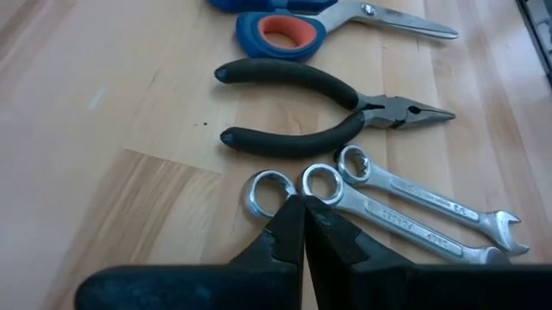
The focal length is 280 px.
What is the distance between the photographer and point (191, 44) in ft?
0.479

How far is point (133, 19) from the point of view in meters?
0.140

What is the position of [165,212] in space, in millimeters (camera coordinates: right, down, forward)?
(-44, 21, 109)

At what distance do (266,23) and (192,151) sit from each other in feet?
0.285

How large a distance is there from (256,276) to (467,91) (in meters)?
0.240

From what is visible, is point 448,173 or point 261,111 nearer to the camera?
point 261,111

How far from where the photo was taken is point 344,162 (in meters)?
0.140

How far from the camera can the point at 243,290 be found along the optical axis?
36mm

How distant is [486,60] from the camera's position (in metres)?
0.240

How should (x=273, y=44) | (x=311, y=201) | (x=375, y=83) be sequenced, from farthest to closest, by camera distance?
(x=375, y=83)
(x=273, y=44)
(x=311, y=201)

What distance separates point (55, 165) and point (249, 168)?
0.245 feet

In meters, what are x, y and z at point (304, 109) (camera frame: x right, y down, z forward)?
(0.014, -0.026, 0.153)

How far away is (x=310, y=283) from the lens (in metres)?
0.115

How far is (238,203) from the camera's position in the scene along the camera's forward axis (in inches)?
4.74

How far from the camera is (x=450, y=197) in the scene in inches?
6.39

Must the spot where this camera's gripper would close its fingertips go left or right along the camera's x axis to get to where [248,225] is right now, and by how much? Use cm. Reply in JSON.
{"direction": "left", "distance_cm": 2.3}

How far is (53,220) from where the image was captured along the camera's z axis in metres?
0.096

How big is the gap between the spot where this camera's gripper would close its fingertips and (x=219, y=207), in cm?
3.6

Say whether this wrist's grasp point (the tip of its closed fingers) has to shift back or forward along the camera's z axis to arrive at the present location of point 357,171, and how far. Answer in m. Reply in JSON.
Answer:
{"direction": "forward", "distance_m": 0.037}

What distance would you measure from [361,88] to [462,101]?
0.089 m

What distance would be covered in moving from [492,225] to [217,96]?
17.1cm

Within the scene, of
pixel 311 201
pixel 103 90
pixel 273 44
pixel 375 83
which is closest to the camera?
pixel 311 201

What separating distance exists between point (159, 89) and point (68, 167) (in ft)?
0.162

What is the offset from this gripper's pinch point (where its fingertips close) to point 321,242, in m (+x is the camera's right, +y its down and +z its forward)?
(0.002, 0.005, -0.032)

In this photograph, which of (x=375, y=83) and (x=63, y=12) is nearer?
(x=63, y=12)

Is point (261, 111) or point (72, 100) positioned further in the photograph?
point (261, 111)

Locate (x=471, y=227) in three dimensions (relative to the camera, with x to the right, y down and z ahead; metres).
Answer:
(0.110, 0.040, 0.158)
